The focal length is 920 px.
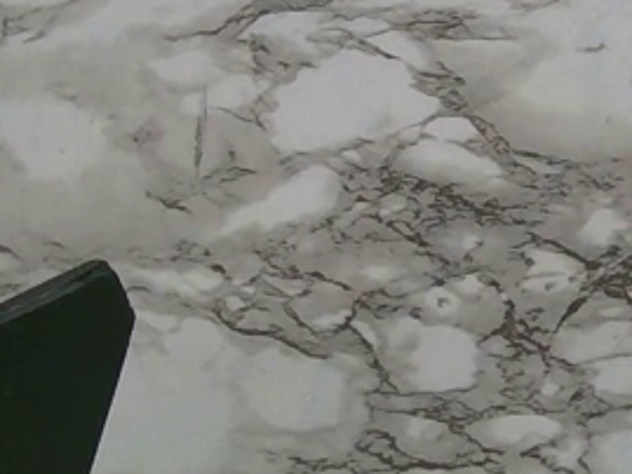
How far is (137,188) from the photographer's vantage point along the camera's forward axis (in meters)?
0.316

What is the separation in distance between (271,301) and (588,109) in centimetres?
12.7

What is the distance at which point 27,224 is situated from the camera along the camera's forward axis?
31.4 centimetres

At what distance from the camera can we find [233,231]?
1.001 ft

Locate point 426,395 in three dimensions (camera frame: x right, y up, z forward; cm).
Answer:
(3.3, -4.7, 27.5)

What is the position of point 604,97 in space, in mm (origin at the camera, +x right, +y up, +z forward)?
(101, 49, 312)

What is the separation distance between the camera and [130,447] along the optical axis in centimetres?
27.9

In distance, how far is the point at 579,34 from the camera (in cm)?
32.5

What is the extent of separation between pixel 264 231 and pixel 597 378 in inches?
4.52

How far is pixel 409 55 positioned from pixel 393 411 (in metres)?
0.129

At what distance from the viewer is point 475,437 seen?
0.880 feet

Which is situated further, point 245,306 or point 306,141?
point 306,141

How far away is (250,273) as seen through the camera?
0.979 feet

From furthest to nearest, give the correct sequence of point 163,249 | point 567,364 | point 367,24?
point 367,24 > point 163,249 > point 567,364

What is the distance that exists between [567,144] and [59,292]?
21.6 cm

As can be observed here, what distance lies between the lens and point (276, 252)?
0.986 feet

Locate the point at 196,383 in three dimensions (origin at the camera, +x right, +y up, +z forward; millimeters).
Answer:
(-35, -43, 285)

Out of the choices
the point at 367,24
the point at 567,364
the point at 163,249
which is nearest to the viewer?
the point at 567,364

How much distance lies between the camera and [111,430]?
28.2 centimetres

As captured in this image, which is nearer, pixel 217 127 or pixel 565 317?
pixel 565 317

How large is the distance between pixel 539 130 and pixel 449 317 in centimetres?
7.5

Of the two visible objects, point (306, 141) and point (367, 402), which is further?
point (306, 141)

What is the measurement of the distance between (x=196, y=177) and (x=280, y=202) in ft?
0.100
